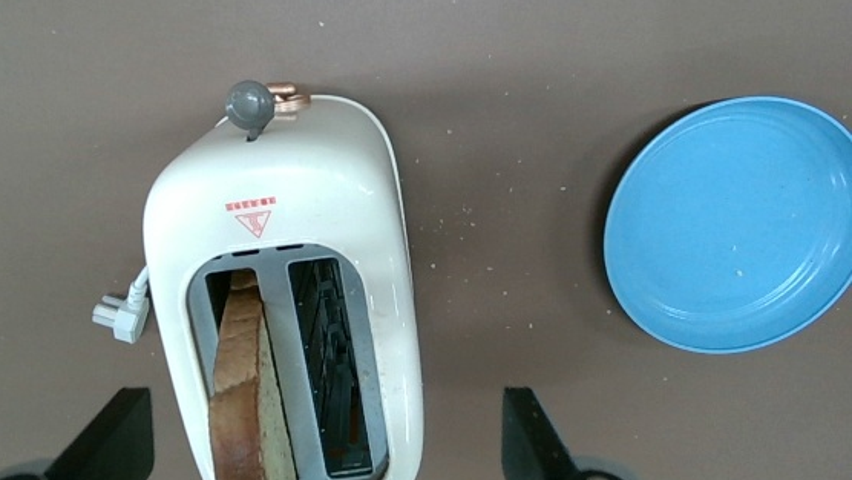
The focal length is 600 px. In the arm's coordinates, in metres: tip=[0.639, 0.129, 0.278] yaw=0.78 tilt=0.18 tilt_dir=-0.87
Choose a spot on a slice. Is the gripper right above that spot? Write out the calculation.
Slice: at (250, 414)
Where the gripper would land: (348, 235)
Offset right in the image: about -0.039 m
Offset up in the image: about -0.055 m
Image right, in the arm's axes = (cos(yaw), sin(yaw)) = (cos(0.78), sin(0.78)) = (0.711, 0.703)
Image up, in the arm's axes = (-sin(yaw), cos(yaw)) = (-0.703, 0.711)
Move = offset right * image right + offset up * image up = -0.039 * (0.711, 0.703) + (-0.055) * (-0.703, 0.711) = (0.011, -0.067) m
Goal = tip + move = (0.639, 0.129) + (0.011, -0.067) = (0.650, 0.062) m
Distance to move = sqrt(0.011^2 + (-0.067)^2) = 0.068 m
Lined up (within 0.02 m)? 0.068 >= 0.02, so no
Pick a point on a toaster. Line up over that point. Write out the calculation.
Toaster: at (331, 200)
Where the gripper would land: (348, 235)
Offset right in the image: about -0.006 m
Offset up in the image: about 0.018 m
Image right, in the arm's axes = (cos(yaw), sin(yaw)) = (cos(0.78), sin(0.78)) = (0.711, 0.703)
Image up, in the arm's axes = (-sin(yaw), cos(yaw)) = (-0.703, 0.711)
Move = offset right * image right + offset up * image up = -0.006 * (0.711, 0.703) + 0.018 * (-0.703, 0.711) = (-0.017, 0.009) m
Goal = tip + move = (0.639, 0.129) + (-0.017, 0.009) = (0.622, 0.138) m
Distance to move = sqrt((-0.017)^2 + 0.009^2) = 0.019 m
Lined up before the move (within 0.02 m)? 0.019 < 0.02, so yes
